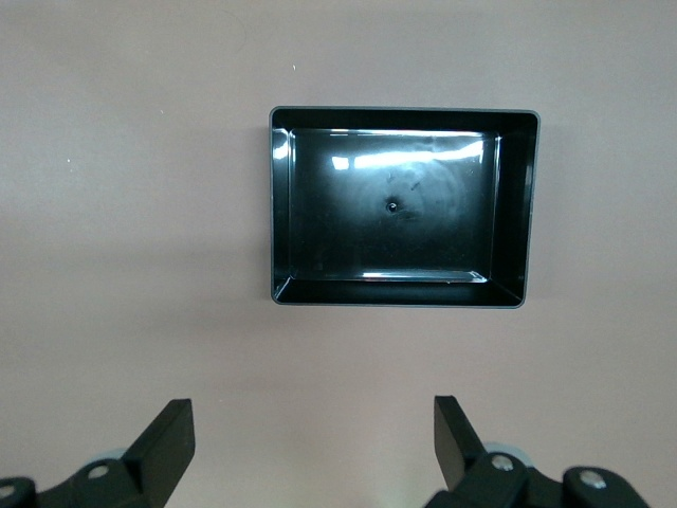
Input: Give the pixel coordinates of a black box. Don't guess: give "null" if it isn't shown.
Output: (x=513, y=212)
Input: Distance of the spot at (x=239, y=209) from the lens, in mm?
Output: 603 mm
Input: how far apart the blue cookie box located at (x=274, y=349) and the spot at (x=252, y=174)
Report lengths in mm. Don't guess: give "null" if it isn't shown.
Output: null
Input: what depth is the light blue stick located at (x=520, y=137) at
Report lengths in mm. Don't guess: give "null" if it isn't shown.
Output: null
